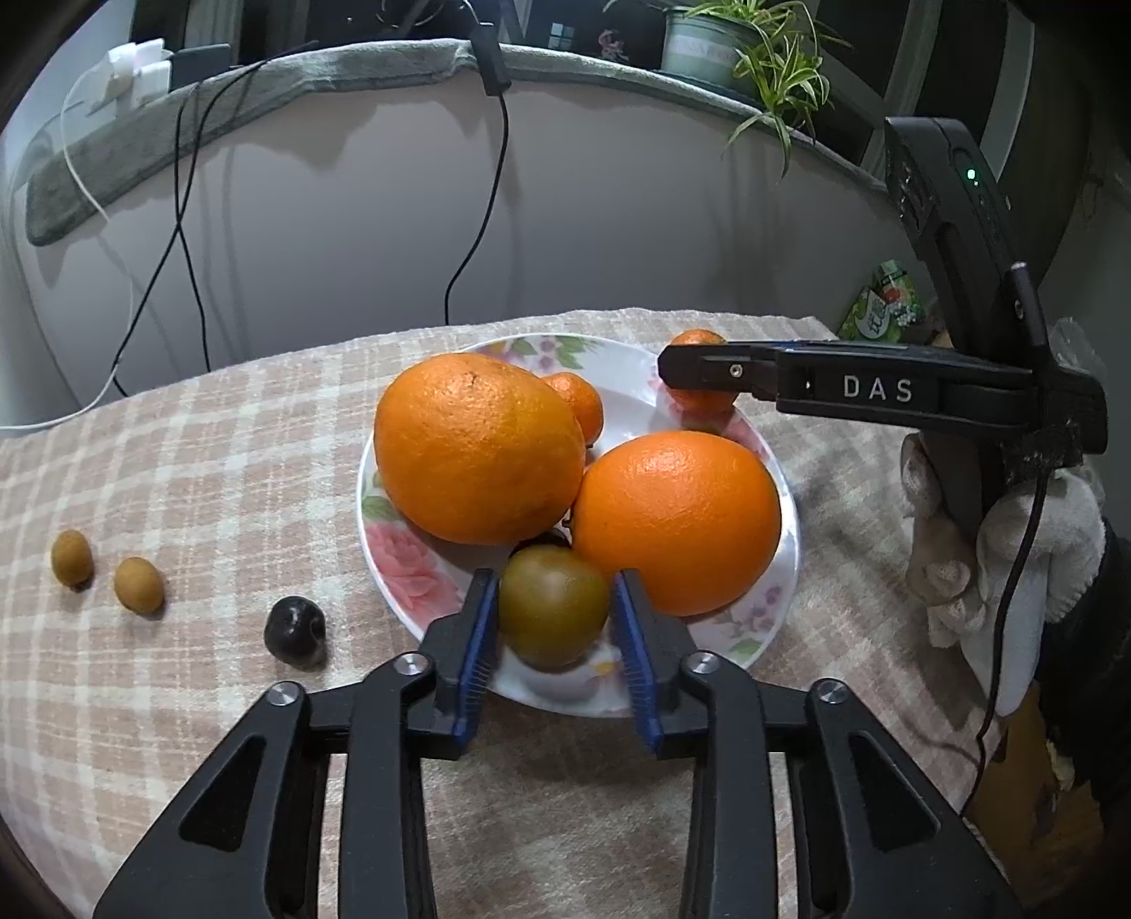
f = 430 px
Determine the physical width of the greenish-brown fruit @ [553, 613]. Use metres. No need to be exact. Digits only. 0.03
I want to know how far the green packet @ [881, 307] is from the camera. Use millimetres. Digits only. 584
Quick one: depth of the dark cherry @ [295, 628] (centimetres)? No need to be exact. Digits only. 12
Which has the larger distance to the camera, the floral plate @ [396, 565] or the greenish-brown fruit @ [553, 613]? floral plate
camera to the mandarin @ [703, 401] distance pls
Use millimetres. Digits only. 180
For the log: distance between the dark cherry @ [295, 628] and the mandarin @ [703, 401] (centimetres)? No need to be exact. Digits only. 18
